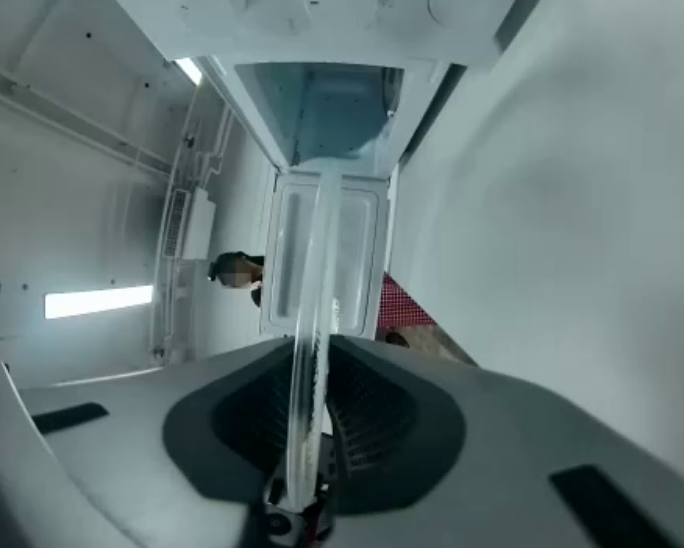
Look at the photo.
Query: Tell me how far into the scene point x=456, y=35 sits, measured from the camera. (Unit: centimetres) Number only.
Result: 8.8
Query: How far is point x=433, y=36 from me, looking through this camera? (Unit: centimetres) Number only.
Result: 9.3
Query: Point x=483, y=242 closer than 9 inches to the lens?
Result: yes
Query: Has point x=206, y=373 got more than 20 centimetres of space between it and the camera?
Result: no
